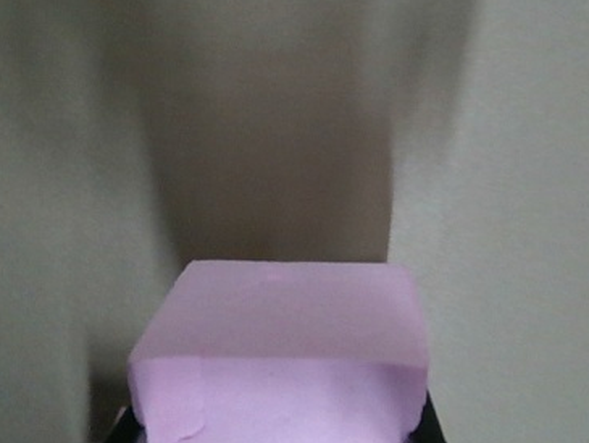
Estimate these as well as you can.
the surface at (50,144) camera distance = 7.5 inches
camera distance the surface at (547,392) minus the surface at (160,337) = 3.8 inches
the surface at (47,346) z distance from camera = 8.9 inches
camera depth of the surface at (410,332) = 5.5 inches
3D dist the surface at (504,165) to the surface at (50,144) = 5.4 inches
